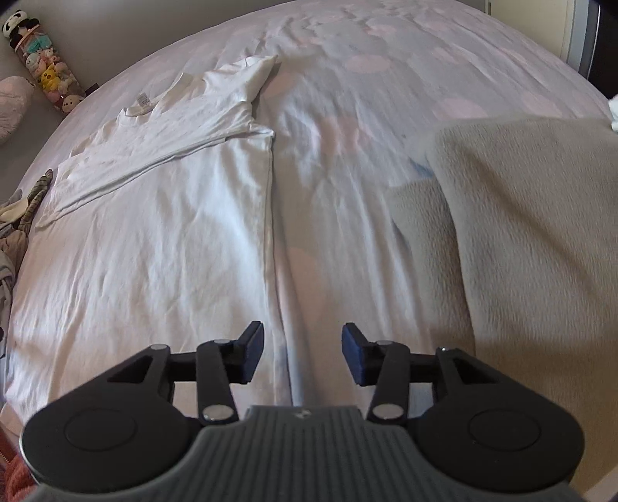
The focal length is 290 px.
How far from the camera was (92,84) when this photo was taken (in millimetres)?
1181

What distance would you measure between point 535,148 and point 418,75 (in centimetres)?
25.2

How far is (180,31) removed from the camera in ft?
3.52

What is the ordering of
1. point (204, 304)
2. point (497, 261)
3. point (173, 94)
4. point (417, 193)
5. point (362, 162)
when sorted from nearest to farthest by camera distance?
point (497, 261) < point (417, 193) < point (204, 304) < point (362, 162) < point (173, 94)

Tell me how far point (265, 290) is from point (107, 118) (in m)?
0.67

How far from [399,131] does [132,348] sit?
1.091 feet

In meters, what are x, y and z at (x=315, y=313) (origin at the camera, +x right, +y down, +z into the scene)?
(0.005, 0.036, 0.198)

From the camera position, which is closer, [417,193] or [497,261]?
[497,261]

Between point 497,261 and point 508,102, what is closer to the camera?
point 497,261

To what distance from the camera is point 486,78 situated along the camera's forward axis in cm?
29.0

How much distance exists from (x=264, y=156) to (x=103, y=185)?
27.5 centimetres

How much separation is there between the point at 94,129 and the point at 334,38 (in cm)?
59.3

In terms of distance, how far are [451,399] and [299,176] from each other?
237 millimetres

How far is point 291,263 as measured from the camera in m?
0.22

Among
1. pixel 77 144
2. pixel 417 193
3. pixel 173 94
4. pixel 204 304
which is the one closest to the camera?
pixel 417 193

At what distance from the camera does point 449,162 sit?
0.15 m

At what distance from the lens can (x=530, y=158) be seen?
5.24 inches

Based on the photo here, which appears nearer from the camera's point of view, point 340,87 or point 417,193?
point 417,193

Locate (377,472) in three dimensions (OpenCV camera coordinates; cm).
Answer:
(1.2, 3.7, 4.0)

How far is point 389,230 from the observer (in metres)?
0.21

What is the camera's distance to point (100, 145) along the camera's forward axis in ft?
1.45

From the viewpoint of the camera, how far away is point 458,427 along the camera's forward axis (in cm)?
4.8

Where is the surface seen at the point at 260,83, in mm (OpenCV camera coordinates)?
(-67, -257, 359)
